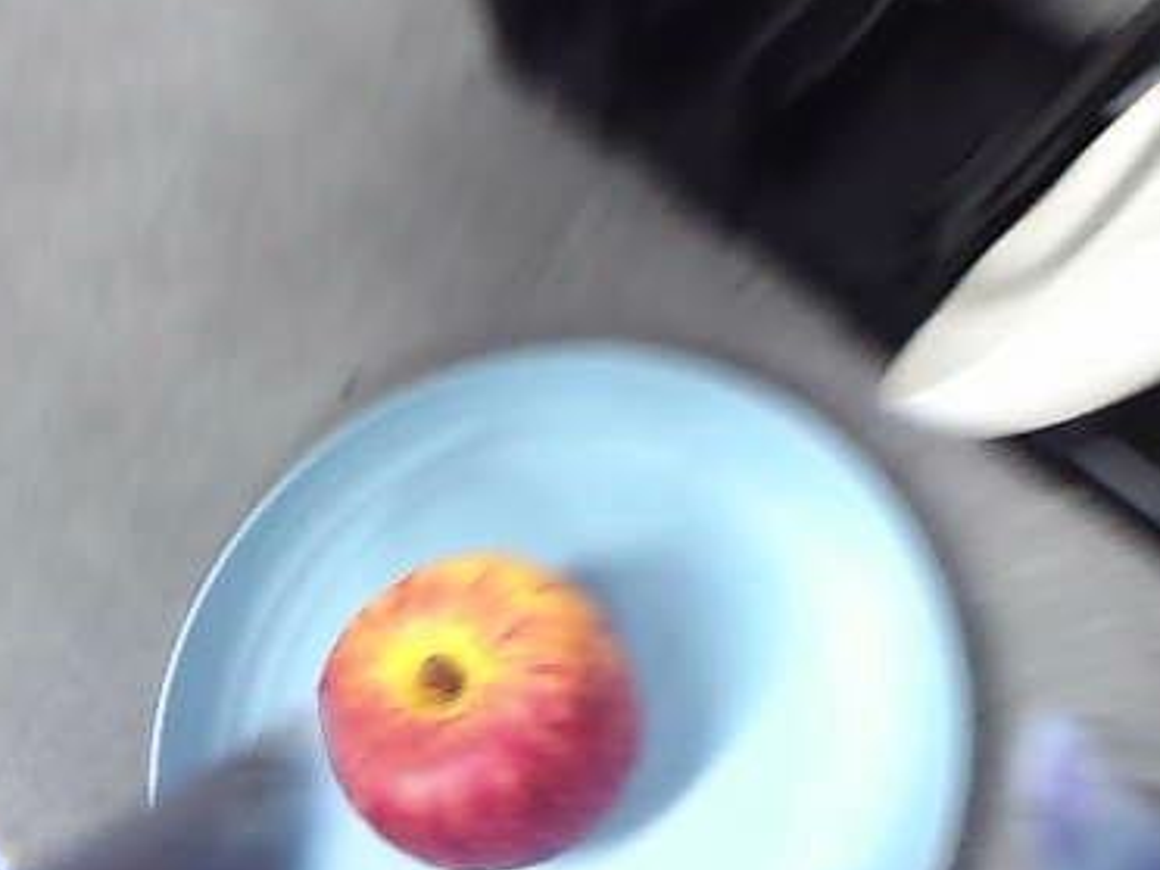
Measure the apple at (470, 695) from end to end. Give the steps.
Actual size ≈ 7.1 cm
Edge pixels: (410, 573), (550, 855)
Size in pixels = √((550 − 410)² + (855 − 573)²) = 315 px
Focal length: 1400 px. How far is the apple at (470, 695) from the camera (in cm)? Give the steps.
Depth = focal length × actual size / size in pixels = 1400 × 7.1 / 315 = 31.6 cm
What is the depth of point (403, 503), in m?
0.389
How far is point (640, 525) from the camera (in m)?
0.388
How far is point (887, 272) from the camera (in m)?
0.384
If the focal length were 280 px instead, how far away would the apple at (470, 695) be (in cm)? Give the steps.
Depth = focal length × actual size / size in pixels = 280 × 7.1 / 315 = 6.3 cm
